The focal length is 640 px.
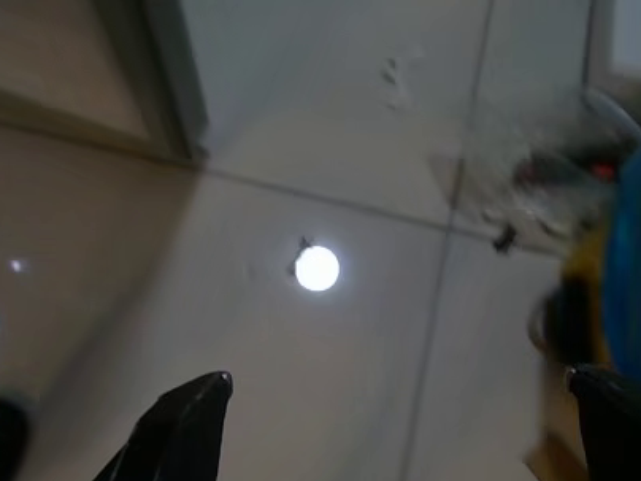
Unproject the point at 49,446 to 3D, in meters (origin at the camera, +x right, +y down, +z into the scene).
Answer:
(-0.270, 0.206, 0.643)

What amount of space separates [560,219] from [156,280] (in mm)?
456

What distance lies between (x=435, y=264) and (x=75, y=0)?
44.2cm

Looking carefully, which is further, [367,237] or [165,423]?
[367,237]

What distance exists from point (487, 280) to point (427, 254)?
73mm

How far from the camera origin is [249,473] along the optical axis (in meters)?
0.643

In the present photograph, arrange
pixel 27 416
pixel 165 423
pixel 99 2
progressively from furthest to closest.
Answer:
pixel 27 416, pixel 99 2, pixel 165 423

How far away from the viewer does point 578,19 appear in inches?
33.50

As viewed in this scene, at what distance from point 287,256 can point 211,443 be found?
614mm

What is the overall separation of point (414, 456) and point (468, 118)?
1.324ft

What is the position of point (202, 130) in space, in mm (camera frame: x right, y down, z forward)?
(-126, -117, 705)

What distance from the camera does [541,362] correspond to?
69.1 centimetres

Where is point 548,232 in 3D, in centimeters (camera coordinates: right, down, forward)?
(26.2, -0.9, 73.7)

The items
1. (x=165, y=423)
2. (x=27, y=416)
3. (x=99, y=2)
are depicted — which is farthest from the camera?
(x=27, y=416)

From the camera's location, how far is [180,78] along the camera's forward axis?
0.589 meters

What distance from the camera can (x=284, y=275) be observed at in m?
0.711

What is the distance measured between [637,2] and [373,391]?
1.763 feet

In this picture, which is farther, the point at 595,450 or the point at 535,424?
the point at 535,424

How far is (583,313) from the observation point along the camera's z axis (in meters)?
0.662

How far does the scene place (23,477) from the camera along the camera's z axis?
63.3 cm

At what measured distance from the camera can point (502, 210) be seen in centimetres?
74.5

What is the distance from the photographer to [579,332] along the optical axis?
2.161 feet

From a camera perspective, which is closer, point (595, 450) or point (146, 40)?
point (595, 450)
